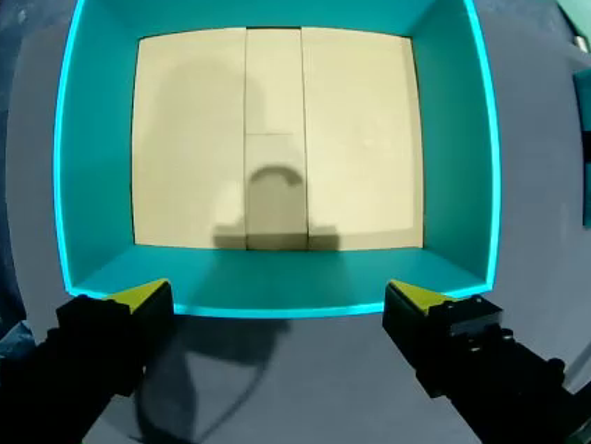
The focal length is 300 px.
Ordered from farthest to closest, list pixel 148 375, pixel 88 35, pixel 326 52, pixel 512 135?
pixel 148 375 > pixel 512 135 > pixel 326 52 > pixel 88 35

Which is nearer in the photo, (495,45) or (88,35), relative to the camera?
(88,35)

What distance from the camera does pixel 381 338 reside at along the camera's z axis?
36.7 cm

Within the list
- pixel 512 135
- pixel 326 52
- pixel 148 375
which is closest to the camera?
pixel 326 52

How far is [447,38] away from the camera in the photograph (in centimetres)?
22.6

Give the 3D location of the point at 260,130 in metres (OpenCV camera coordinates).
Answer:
(-0.039, -0.101, 0.315)

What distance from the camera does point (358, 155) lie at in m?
0.324

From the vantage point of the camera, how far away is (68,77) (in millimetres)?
175

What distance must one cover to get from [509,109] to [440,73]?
0.176m

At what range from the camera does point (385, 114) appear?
1.044ft

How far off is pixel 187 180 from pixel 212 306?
171 millimetres

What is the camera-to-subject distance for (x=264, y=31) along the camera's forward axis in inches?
11.58

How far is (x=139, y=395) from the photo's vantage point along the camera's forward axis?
1.218 ft

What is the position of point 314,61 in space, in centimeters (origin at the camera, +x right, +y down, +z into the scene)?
(2.3, -18.3, 30.4)

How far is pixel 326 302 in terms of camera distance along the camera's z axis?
0.214 metres

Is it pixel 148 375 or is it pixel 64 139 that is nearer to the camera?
pixel 64 139

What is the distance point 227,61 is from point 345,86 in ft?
0.466

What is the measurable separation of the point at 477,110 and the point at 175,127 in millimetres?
317

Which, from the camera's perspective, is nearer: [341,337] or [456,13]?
[456,13]

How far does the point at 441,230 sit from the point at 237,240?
0.229 m

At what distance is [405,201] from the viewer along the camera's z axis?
1.098 feet

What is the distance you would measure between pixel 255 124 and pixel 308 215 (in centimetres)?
11.7

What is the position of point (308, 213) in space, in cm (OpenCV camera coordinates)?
(1.4, -0.9, 33.0)
